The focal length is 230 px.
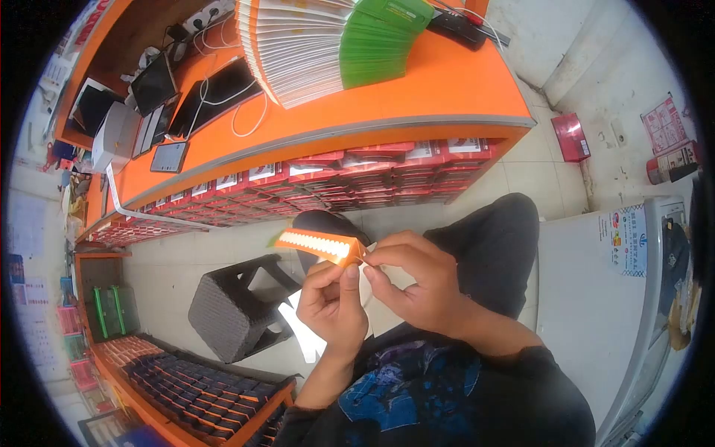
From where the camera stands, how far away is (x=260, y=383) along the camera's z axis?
0.979m

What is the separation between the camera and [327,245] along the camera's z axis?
25.8 centimetres

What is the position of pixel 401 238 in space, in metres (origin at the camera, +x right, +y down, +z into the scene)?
(0.048, 0.009, 0.246)

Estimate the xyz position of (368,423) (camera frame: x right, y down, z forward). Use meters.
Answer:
(0.014, 0.263, 0.228)

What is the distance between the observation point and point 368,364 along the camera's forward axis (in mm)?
404

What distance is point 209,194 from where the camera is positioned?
547 millimetres

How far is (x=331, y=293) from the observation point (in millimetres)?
294

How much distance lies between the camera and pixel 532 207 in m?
0.498

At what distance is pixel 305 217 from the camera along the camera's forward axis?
25.76 inches

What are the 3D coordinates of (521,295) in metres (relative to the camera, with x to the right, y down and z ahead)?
(0.392, 0.157, 0.427)

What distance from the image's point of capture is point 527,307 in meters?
0.878

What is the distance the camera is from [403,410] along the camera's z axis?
229 mm
